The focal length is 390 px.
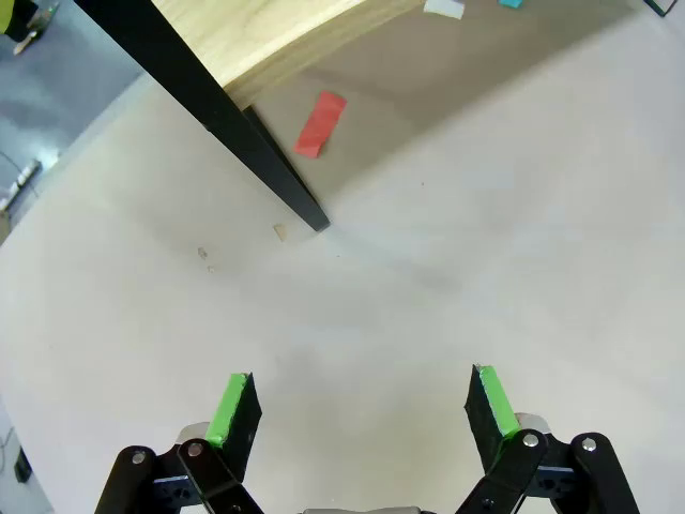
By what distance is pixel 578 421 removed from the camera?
0.211m

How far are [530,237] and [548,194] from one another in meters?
0.033

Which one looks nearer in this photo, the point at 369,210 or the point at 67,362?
the point at 369,210

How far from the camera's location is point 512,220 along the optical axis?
0.768 ft

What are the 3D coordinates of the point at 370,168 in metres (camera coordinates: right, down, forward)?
(0.015, -0.063, 0.252)

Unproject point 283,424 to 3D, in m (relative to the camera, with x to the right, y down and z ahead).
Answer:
(-0.043, 0.105, 0.238)

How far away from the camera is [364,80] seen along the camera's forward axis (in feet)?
0.858

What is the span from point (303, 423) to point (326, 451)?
0.024 m

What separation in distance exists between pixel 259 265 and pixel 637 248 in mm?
262

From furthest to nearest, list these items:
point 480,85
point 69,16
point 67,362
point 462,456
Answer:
point 69,16 > point 67,362 > point 480,85 > point 462,456

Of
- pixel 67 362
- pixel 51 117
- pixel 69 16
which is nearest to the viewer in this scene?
pixel 67 362

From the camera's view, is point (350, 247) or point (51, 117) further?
point (51, 117)

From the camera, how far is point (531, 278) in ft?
0.747

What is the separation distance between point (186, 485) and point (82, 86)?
85.60 inches

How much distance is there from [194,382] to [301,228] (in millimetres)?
132

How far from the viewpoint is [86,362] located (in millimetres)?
267

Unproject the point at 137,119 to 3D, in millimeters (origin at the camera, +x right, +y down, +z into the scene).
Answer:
(-184, -127, 289)

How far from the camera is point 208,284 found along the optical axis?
25.8 cm

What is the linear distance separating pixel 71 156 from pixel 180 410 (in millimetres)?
1792

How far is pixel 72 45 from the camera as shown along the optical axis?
1.606 m

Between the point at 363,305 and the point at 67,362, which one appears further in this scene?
the point at 67,362

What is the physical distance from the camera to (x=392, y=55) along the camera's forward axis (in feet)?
0.858

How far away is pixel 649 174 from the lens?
0.728 feet
